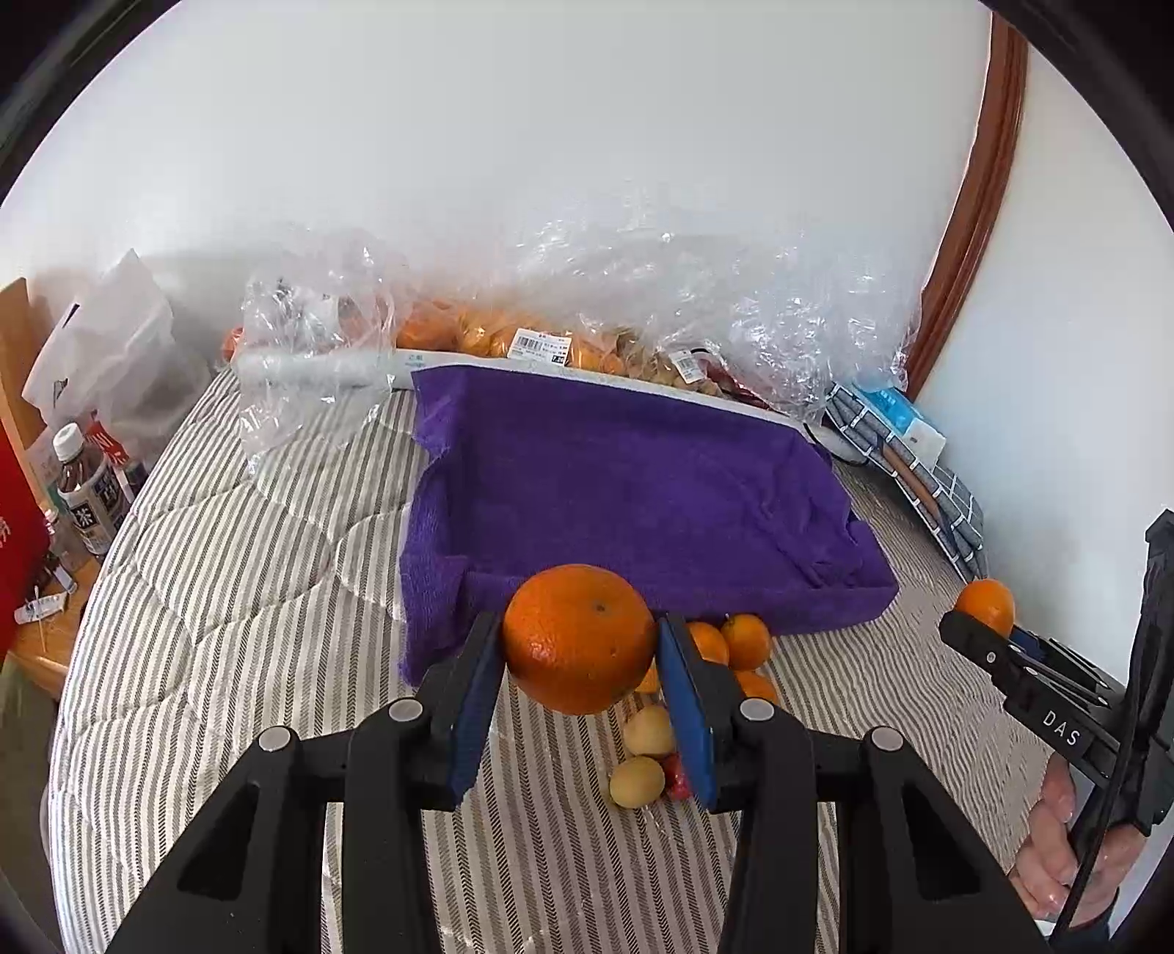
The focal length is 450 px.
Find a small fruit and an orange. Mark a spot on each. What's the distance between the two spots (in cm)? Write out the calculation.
Small fruit: pixel (637, 780), depth: about 17.0 cm
Orange: pixel (577, 627), depth: about 10.8 cm
Difference across the image: about 9.3 cm
Depth difference = 17.0 - 10.8 = 6.2 cm
Straight-line distance = sqrt(difference across the image^2 + depth difference^2) = sqrt(9.3^2 + 6.2^2) = 11.2 cm
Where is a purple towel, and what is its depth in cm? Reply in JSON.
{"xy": [715, 511], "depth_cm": 33.9}
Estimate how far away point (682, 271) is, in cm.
44.4
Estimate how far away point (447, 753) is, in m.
0.068
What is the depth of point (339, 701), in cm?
17.7
